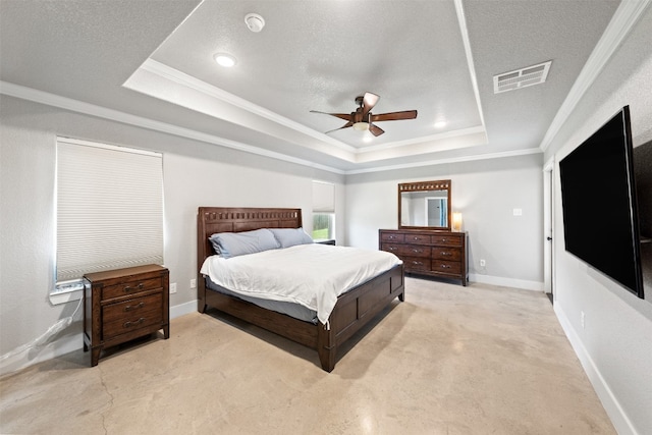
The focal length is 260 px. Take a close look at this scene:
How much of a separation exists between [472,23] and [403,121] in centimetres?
250

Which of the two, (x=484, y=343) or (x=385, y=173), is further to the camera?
(x=385, y=173)

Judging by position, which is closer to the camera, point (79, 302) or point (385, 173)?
point (79, 302)

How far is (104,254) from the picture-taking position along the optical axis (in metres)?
2.83

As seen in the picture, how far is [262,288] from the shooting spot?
269cm

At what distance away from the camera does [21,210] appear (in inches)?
91.4

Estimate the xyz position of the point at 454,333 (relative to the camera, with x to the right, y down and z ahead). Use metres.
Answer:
(1.45, 1.31, 2.87)

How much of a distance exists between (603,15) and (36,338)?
16.2 ft

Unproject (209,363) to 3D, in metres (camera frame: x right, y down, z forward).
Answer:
(-1.07, 1.33, 2.34)

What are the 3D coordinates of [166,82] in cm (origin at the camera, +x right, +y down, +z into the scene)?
(-162, -138, 260)

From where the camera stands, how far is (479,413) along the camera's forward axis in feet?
5.73

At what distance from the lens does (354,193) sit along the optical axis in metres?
6.61

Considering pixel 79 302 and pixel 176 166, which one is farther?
pixel 176 166

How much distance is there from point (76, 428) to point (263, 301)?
1.50 metres

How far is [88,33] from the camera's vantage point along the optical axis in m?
1.65

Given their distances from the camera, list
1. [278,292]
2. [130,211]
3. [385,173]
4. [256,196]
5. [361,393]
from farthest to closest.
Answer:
1. [385,173]
2. [256,196]
3. [130,211]
4. [278,292]
5. [361,393]

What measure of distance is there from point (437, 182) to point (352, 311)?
3773 mm

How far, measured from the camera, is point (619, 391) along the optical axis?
1601 mm

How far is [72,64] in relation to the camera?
77.8 inches

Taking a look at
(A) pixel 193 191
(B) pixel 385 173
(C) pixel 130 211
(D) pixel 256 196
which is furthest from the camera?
(B) pixel 385 173

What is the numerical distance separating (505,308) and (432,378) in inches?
87.8

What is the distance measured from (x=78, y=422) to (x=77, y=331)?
1305 millimetres

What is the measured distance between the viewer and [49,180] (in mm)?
2473
